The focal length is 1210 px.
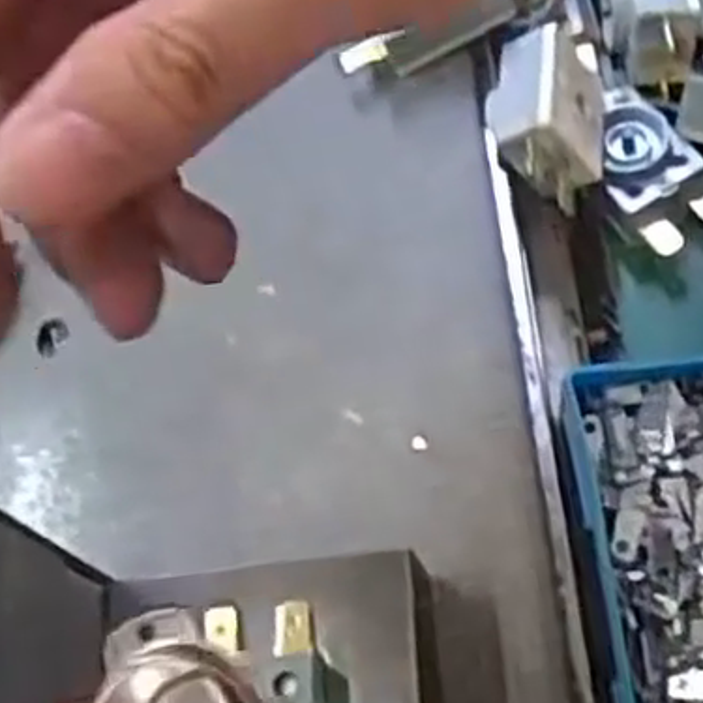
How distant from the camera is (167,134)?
161 millimetres

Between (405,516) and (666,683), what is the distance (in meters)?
0.070

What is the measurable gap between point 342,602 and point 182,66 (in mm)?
131

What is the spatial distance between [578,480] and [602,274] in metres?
0.078

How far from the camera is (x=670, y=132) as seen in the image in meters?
0.326

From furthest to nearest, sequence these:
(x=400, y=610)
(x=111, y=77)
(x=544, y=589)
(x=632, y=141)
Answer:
(x=632, y=141) → (x=544, y=589) → (x=400, y=610) → (x=111, y=77)

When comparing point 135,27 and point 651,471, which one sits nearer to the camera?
point 135,27

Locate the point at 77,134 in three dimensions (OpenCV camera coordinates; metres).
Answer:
(-0.035, -0.028, 0.159)

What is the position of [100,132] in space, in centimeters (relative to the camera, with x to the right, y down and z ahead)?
(-3.2, -2.8, 15.9)

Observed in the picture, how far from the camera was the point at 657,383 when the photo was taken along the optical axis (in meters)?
0.297

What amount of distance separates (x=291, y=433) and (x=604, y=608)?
0.086 meters

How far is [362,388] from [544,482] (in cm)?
5.0

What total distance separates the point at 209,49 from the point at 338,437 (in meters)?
0.153

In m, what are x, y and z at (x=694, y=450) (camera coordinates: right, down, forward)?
(0.083, 0.024, 0.289)

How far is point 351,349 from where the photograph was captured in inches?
12.02

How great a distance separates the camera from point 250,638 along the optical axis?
9.96 inches

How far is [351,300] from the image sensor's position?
12.13 inches

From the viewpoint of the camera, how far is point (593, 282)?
0.344 meters

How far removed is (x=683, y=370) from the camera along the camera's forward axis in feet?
0.964

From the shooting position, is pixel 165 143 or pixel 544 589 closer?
pixel 165 143

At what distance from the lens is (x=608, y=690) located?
0.885 feet

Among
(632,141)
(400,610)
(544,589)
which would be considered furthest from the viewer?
(632,141)
